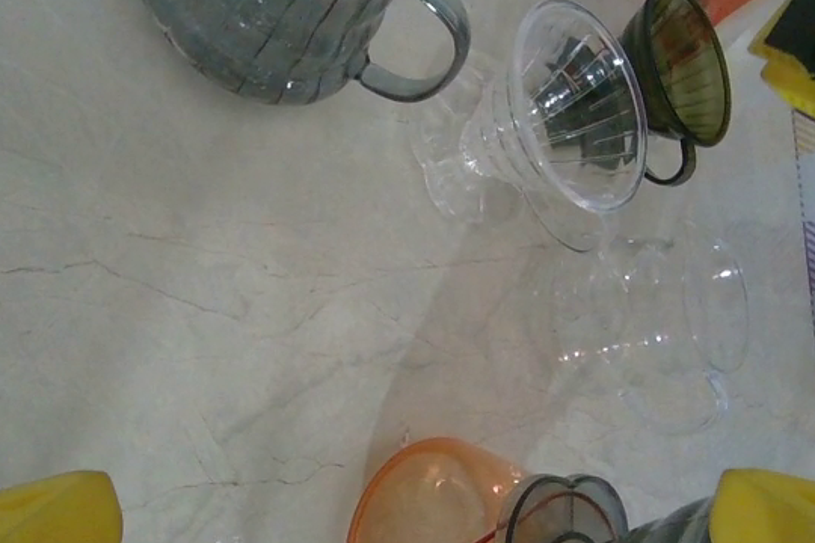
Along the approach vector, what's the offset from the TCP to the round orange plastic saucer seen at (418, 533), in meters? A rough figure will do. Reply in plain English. Only counting the approach direction, the round orange plastic saucer seen at (418, 533) is forward of the fingertip plane by 0.14 meters.
